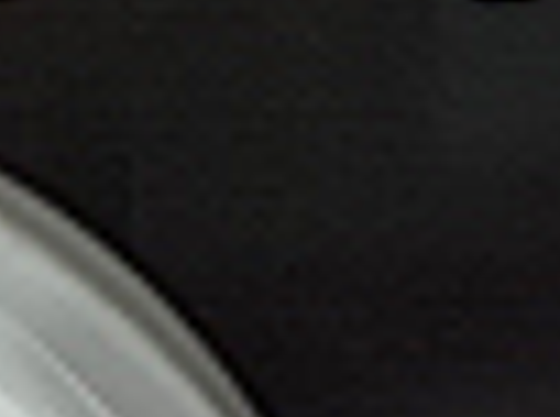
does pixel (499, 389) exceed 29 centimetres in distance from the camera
yes
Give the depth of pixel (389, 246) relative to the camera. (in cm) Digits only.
40.9
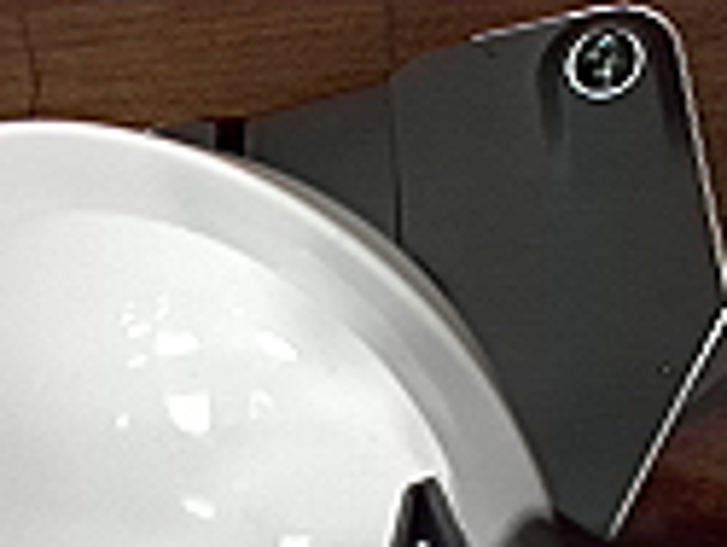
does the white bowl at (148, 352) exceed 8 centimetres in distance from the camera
yes
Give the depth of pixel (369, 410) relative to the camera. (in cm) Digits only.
14.3
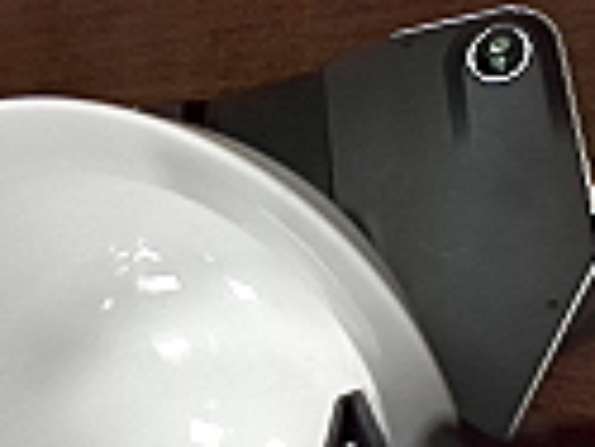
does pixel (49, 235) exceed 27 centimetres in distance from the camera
no
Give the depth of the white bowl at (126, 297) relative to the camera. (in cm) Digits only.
16.1
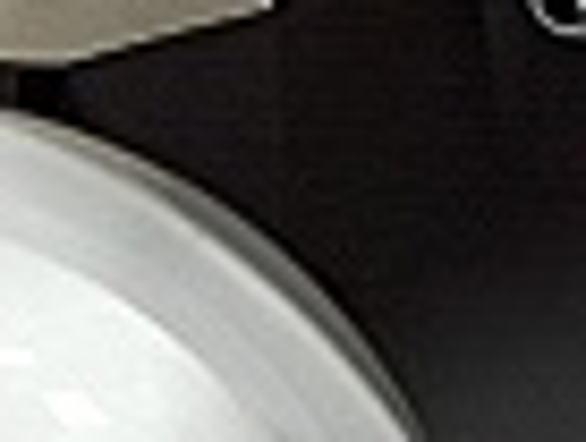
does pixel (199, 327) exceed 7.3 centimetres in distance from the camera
yes
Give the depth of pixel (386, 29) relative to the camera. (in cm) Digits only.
43.5
